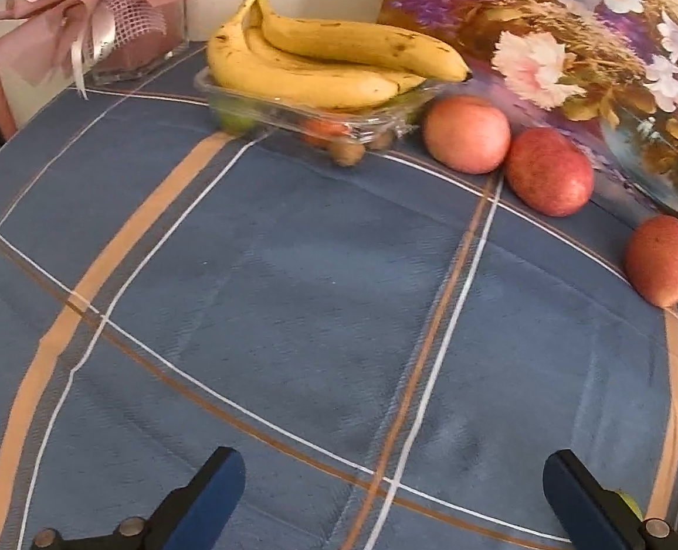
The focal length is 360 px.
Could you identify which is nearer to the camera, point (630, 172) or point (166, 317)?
point (166, 317)

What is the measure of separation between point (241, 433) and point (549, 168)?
283 millimetres

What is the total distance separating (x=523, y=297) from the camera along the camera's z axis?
22.3 centimetres

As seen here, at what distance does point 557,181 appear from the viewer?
0.792 ft

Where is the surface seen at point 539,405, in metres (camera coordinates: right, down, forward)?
(0.122, 0.076, 0.184)

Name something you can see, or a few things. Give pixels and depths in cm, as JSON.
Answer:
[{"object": "bananas", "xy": [319, 60], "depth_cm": 26.8}]

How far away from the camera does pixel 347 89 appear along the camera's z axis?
0.24 metres

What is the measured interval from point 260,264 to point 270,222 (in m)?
0.04

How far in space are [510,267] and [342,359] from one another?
0.449 feet

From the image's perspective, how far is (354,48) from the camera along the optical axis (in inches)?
9.57

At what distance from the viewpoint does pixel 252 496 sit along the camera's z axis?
15.3cm

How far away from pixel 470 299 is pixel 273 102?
0.20 meters

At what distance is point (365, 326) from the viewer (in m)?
0.21

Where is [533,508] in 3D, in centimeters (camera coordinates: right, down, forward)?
(10.9, 13.0, 15.0)

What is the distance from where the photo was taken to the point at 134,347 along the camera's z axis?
0.629 ft

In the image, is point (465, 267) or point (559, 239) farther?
point (559, 239)

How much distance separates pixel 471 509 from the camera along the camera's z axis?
0.15 meters

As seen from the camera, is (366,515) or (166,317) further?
(166,317)
